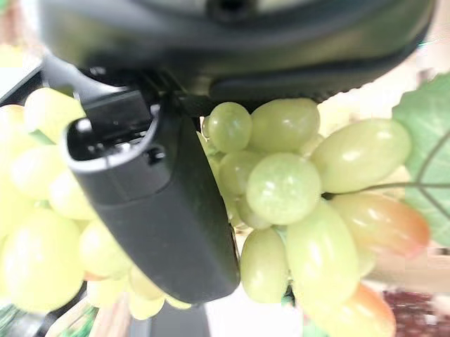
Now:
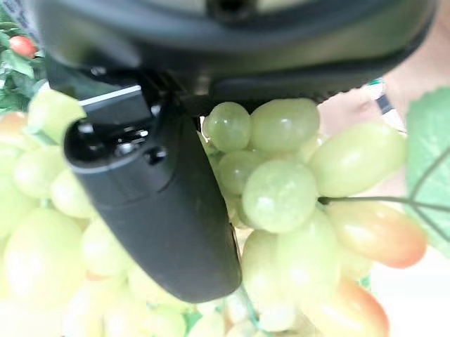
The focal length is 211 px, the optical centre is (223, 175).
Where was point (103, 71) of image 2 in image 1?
on the gripper
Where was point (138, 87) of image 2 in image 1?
moved
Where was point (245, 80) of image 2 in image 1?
on the gripper
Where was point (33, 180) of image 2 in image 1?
moved
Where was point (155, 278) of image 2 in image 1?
on the gripper
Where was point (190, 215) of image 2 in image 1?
on the gripper
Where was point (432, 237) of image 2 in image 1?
on the gripper
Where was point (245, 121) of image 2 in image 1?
moved
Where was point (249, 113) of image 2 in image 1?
moved
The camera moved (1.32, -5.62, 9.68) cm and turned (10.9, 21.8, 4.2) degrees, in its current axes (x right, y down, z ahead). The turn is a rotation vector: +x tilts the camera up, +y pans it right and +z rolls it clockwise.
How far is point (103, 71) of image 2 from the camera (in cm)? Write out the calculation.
In image 1: it moves with the camera, so can't triangulate
Estimated depth: about 4.9 cm
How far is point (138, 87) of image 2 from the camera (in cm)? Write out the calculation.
In image 1: it moved, so can't triangulate
Estimated depth: about 4.9 cm
